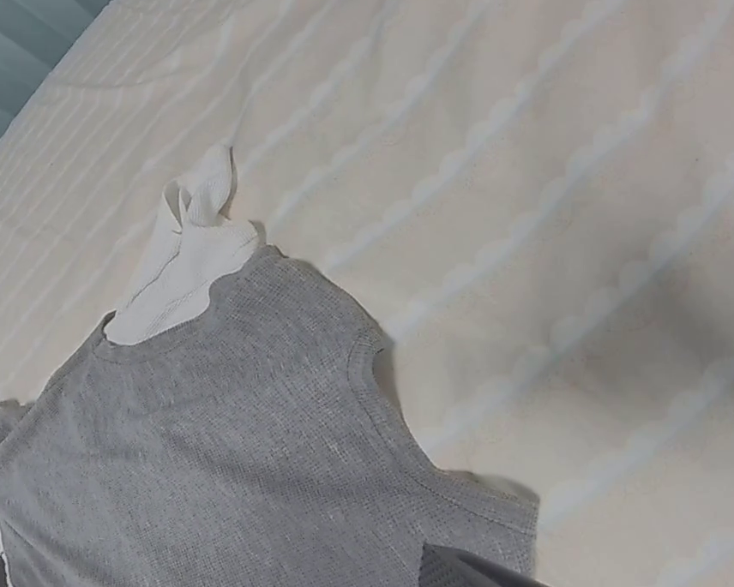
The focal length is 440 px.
How far is pixel (32, 470) located from pixel (522, 2) (m)? ~0.688 meters.
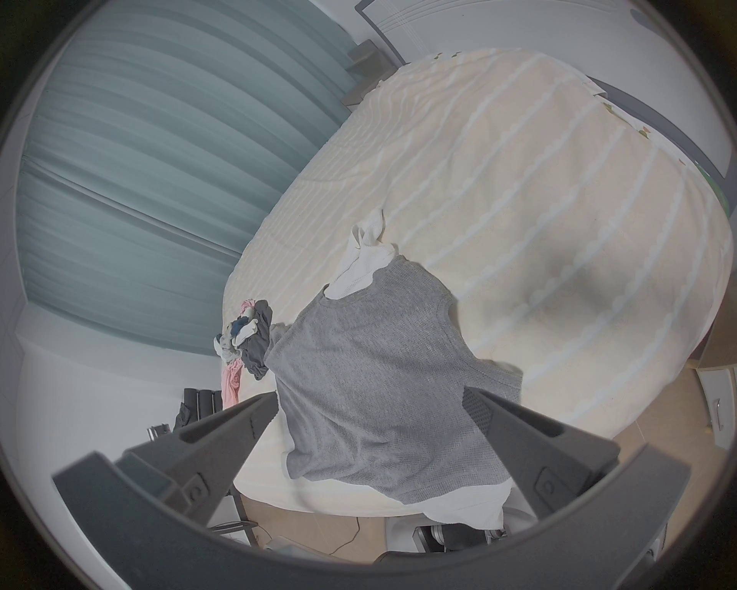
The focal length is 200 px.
How far is pixel (334, 216) located from pixel (211, 363) (m)? ~2.587 meters.
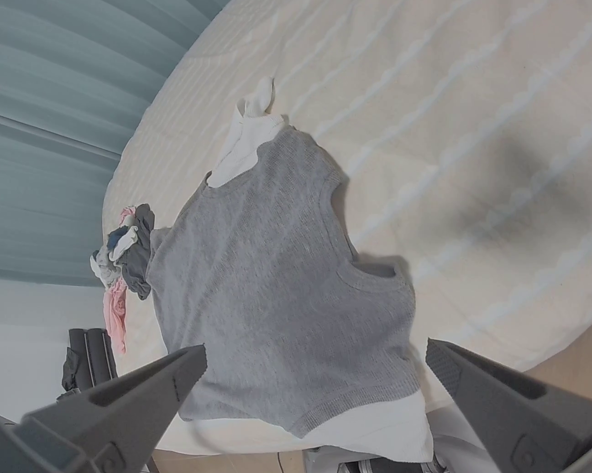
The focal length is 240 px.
How far is pixel (212, 256) located from pixel (506, 285) (m)? ~0.432 meters.
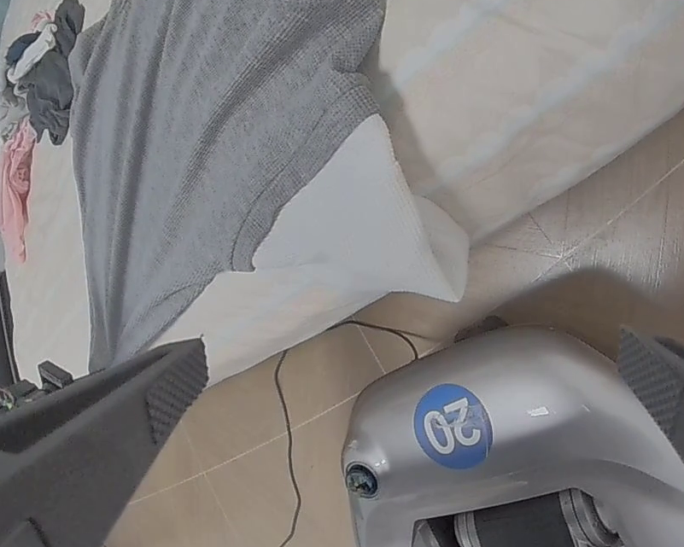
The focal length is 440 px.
How far is pixel (170, 21) located from pixel (674, 27) (m)? ~0.488 meters.
